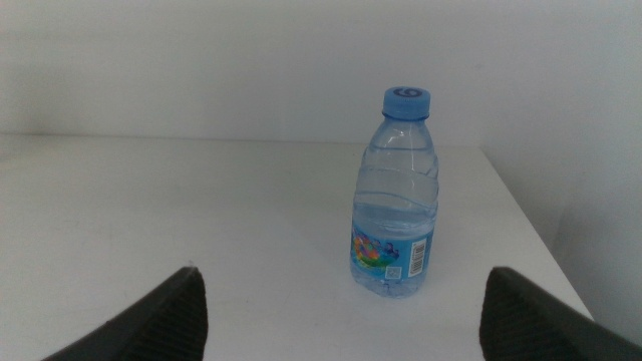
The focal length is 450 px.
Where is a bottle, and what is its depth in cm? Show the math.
Location: (397, 186)
Opposite edges: (356, 189), (437, 194)
Size in pixels = sqrt((437 - 356)**2 + (194 - 189)**2) = 81 px
Actual size ~ 6.1 cm
Distance = focal length * actual size / size in pixels = 450 * 6.1 / 81 = 33.9 cm
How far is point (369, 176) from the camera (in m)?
0.336
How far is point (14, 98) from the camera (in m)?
0.628
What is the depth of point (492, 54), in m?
0.584
